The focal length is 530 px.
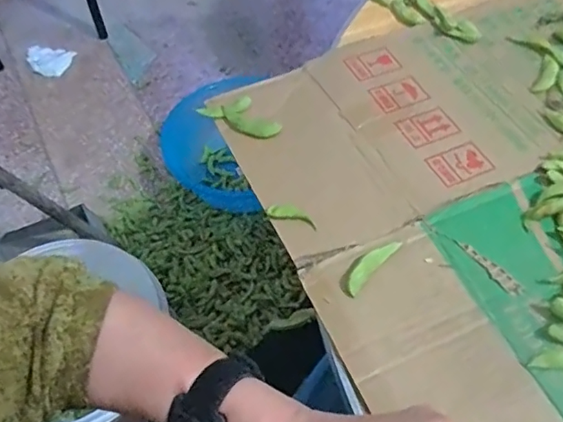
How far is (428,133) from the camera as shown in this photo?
0.506 meters

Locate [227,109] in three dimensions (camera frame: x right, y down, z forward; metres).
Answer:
(-0.054, -0.102, 0.534)

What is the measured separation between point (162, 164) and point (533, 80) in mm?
1109

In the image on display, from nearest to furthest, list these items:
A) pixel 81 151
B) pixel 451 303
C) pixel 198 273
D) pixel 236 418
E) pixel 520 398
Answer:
1. pixel 236 418
2. pixel 520 398
3. pixel 451 303
4. pixel 198 273
5. pixel 81 151

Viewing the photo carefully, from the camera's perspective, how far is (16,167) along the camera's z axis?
152.2 cm

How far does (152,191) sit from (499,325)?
1188mm

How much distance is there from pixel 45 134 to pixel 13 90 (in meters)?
0.217

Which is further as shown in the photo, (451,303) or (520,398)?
(451,303)

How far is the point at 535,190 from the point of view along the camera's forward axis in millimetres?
464

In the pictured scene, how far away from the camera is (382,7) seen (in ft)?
2.086

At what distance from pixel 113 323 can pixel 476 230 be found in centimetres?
29.7

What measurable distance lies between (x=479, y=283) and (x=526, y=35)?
32.6cm

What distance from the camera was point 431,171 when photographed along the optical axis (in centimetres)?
48.0

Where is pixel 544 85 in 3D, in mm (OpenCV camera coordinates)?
(269, -129, 538)

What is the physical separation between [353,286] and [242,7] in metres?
1.715

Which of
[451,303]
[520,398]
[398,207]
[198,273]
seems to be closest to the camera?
[520,398]

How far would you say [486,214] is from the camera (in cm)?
45.3

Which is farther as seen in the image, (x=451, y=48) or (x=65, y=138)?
(x=65, y=138)

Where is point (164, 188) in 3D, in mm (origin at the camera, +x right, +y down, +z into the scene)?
(-319, -60, 1450)

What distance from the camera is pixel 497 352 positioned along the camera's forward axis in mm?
379

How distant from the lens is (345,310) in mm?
405

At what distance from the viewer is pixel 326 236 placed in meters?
0.443

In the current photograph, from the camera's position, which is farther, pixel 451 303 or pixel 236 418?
pixel 451 303
